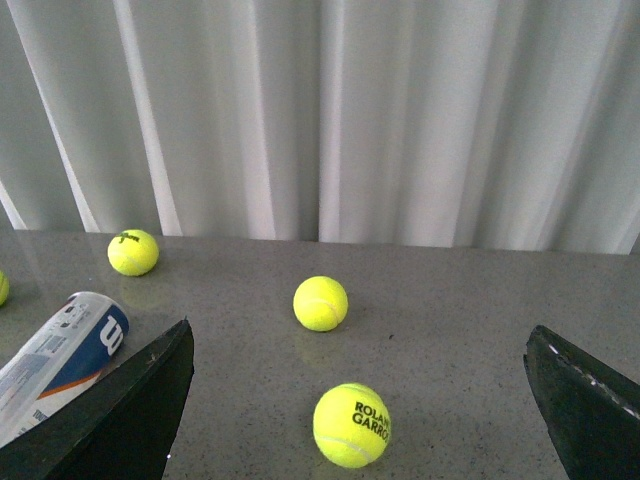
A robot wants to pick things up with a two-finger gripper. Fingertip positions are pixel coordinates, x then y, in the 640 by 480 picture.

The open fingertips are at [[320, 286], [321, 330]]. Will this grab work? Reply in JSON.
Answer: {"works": true}

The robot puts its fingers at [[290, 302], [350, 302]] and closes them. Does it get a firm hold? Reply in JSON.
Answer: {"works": true}

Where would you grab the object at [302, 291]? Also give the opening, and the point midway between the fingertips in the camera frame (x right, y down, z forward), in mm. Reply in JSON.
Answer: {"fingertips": [[288, 308], [352, 305]], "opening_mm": 79, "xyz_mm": [1, 77, 500]}

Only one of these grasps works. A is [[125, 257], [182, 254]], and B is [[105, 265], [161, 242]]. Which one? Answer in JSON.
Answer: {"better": "B", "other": "finger_hits_object"}

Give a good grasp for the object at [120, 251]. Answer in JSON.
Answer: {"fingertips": [[103, 264], [163, 244]]}

